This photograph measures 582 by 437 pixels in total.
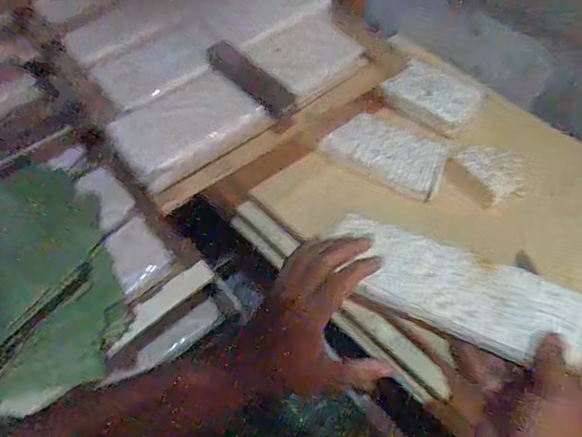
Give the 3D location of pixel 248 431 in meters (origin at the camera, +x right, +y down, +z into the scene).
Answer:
(-0.037, 0.185, 0.373)

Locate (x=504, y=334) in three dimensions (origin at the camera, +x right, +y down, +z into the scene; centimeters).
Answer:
(19.9, 10.9, 40.1)

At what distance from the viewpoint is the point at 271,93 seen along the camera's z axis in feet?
1.59

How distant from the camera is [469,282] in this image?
0.44 metres

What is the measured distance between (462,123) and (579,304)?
305 mm

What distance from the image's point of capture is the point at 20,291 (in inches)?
16.61

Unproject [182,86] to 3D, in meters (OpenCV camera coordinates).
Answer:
(-0.128, -0.155, 0.504)

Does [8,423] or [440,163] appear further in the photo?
[440,163]

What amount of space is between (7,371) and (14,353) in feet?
0.06

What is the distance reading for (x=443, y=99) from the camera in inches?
24.56

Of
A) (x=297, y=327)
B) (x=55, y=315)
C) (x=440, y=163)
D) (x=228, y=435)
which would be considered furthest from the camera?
(x=440, y=163)

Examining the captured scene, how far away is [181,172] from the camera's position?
45.4 cm

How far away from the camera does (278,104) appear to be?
487 mm

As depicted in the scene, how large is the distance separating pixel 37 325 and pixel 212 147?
0.26 m

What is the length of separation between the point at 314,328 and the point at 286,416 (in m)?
0.08

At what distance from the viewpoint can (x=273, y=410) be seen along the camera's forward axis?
38.1 cm

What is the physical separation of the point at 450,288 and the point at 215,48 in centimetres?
36.8

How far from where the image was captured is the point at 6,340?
0.42 meters

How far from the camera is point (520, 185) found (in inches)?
22.73

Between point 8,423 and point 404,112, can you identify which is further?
point 404,112

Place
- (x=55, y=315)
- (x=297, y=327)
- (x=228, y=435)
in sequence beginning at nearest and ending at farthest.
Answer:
(x=228, y=435) < (x=297, y=327) < (x=55, y=315)

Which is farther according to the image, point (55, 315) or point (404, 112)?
point (404, 112)

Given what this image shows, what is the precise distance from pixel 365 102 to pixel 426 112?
0.09 metres
